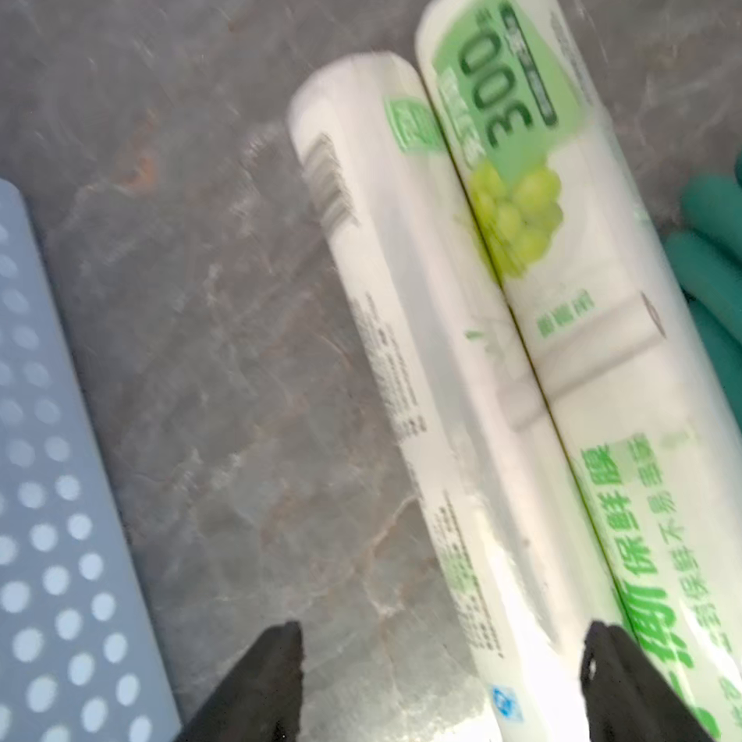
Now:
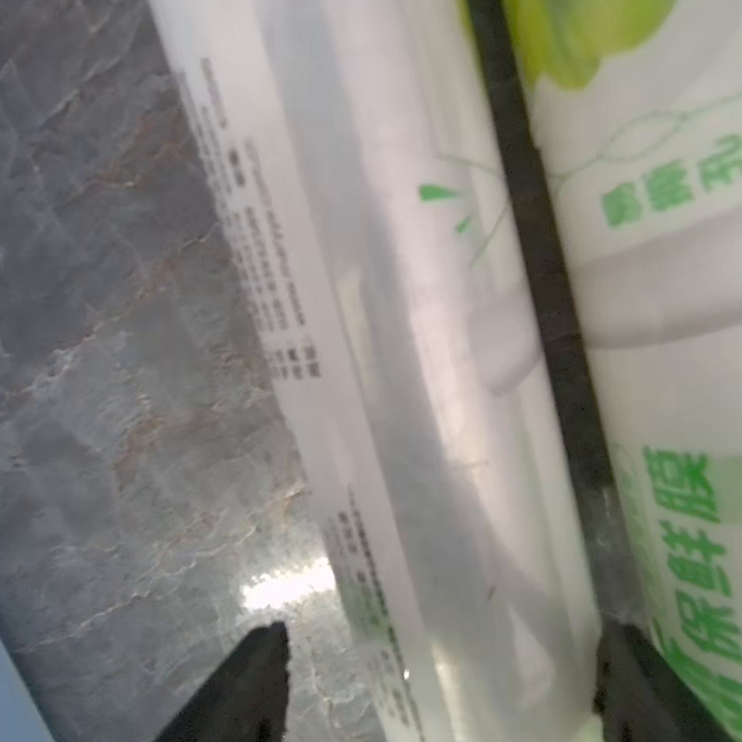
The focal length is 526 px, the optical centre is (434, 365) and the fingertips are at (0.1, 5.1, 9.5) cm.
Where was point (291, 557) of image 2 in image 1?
[379, 589]
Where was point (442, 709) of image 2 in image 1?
[509, 630]
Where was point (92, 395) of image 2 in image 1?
[251, 482]
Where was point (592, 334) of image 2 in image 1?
[548, 393]
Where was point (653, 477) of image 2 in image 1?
[588, 467]
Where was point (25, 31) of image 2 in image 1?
[234, 276]
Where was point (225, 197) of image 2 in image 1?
[376, 351]
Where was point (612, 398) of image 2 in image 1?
[562, 426]
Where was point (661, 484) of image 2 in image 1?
[592, 469]
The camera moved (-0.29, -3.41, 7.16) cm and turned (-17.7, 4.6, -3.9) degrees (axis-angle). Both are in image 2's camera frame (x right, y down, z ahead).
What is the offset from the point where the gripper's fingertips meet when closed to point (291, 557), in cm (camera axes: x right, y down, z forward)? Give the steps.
Same point in image 1: (379, 589)
Lens distortion: small
Corrected for the turn = (379, 589) rotated by (17.7, -4.6, 3.9) degrees = (332, 411)
Parallax in y = 411 - 557 = -146 px
Pixels from centre = 411 - 365 = 46 px
Depth = (focal length * move down - pixels from centre * move ahead) / parallax = (526 * (-3.41) - 46 * 7.16) / (-146) = (-1793.66 - 329.36) / (-146) = -2123.02 / (-146) = 14.5 cm
Right of the camera ~ -3.9 cm
Down from the camera ~ 4.9 cm
From the fingertips = (right, down, depth) - fingertips = (-3.9, 4.9, 14.5) - (0.1, 5.1, 9.5) = (-4.0, -0.2, 5.0) cm
Between the fingers? no
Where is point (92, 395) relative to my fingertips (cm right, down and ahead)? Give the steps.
Same point in image 1: (251, 482)
Lens distortion: small
Corrected for the turn = (251, 482) rotated by (17.7, -4.6, 3.9) degrees = (203, 304)
Parallax in x = 203 - 92 = 111 px
Pixels from centre = 203 - 434 = -231 px
Depth = (focal length * move right - pixels from centre * move ahead) / parallax = (526 * (-0.29) - (-231) * 7.16) / 111 = (-152.54 - (-1653.96)) / 111 = 1501.42 / 111 = 13.5 cm
Right of the camera = (x - centre x) * depth / focal length = (92 - 434) * 13.5 / 526 = -8.8 cm
Down from the camera = (y - centre y) * depth / focal length = (395 - 365) * 13.5 / 526 = 0.8 cm
From the fingertips = (right, down, depth) - fingertips = (-8.8, 0.8, 13.5) - (0.1, 5.1, 9.5) = (-8.9, -4.3, 4.0) cm
Between the fingers? no
